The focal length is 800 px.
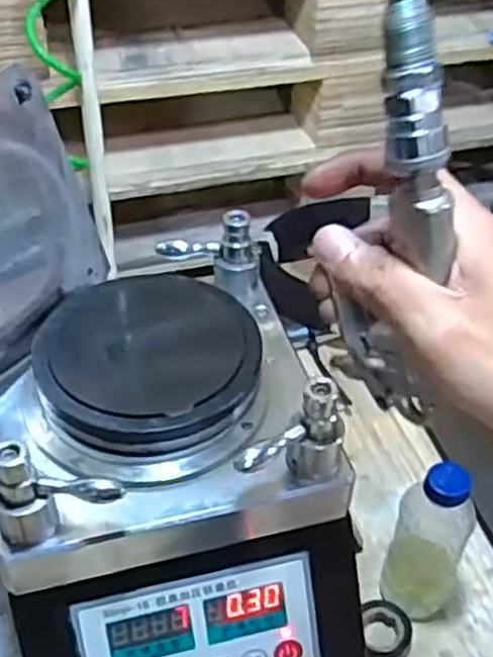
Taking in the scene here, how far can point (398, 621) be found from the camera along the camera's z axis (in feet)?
2.132

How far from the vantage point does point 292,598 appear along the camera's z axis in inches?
19.97

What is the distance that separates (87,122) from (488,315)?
65.1cm

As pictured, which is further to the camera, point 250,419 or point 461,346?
point 250,419

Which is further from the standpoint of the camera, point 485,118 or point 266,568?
point 485,118

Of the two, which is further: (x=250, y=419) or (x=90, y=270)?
(x=90, y=270)

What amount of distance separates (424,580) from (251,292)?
0.270m

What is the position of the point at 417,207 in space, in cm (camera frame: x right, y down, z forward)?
(6.4, -4.5, 30.4)

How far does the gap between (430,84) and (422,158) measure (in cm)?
2.5

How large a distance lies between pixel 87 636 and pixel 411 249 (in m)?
0.317

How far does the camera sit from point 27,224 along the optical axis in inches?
21.14

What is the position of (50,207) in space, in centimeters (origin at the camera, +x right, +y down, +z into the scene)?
(-13.5, -8.2, 55.0)

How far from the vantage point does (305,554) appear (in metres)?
0.503

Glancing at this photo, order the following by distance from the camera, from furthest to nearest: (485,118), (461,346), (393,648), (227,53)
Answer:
(485,118) > (227,53) > (393,648) > (461,346)

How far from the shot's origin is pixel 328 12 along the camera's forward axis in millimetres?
943

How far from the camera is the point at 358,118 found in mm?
1029

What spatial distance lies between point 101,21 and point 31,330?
0.605 meters

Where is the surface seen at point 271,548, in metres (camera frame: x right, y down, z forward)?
(0.016, 0.139, 0.497)

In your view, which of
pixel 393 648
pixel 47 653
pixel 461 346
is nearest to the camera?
pixel 461 346

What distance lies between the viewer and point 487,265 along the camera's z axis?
309mm

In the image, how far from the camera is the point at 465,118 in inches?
46.37

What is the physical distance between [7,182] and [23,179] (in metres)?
0.014

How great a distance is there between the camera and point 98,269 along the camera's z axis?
0.596 m
